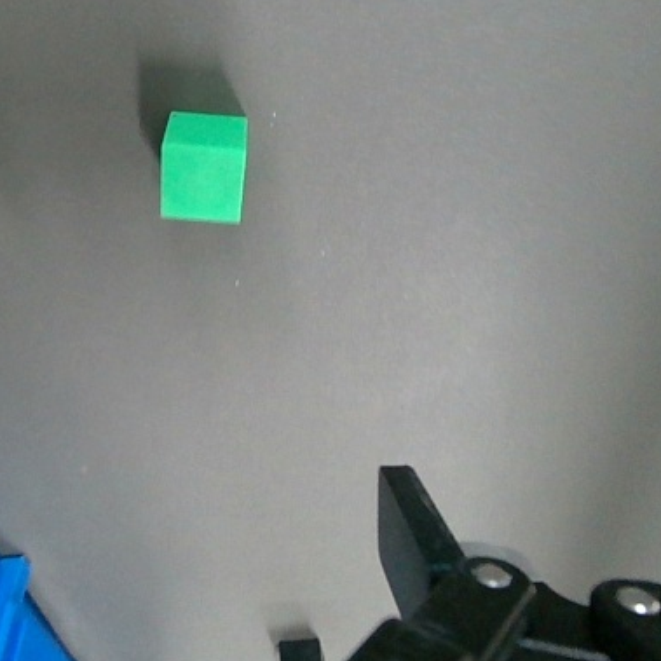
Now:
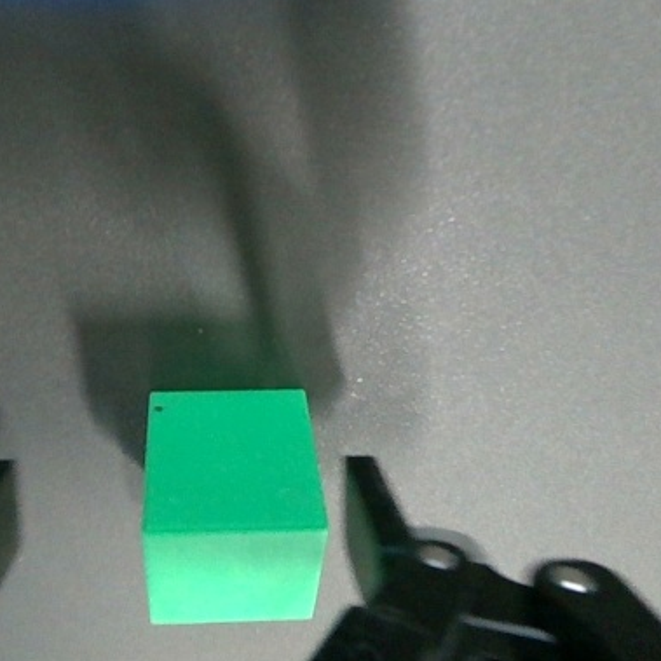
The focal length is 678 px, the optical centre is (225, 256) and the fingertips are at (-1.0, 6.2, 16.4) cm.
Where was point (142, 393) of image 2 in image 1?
[167, 109]
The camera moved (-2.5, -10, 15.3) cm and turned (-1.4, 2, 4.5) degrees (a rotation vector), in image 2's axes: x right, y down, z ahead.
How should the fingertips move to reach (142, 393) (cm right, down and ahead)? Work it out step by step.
Same point in image 1: (167, 109)
Lens distortion: small
Without the rotation = (167, 109) rotated by (1.4, -2, -4.5) degrees = (131, 97)
Parallax in y = 97 − 393 = -296 px
Pixels from centre = 97 − 256 = -159 px
Depth = (focal length × move down − pixels from centre × move ahead) / parallax = (678 × (-10) − (-159) × 15.3) / (-296) = (-6780 − (-2432.7)) / (-296) = -4347.3 / (-296) = 14.7 cm
Right of the camera = (x − centre x) × depth / focal length = (142 − 225) × 14.7 / 678 = -1.8 cm
Down from the camera = (y − centre y) × depth / focal length = (393 − 256) × 14.7 / 678 = 3.0 cm
From the fingertips = (right, down, depth) − fingertips = (-1.8, 3.0, 14.7) − (-1.0, 6.2, 16.4) = (-0.8, -3.2, -1.7) cm
Is that point where the fingertips would close? no
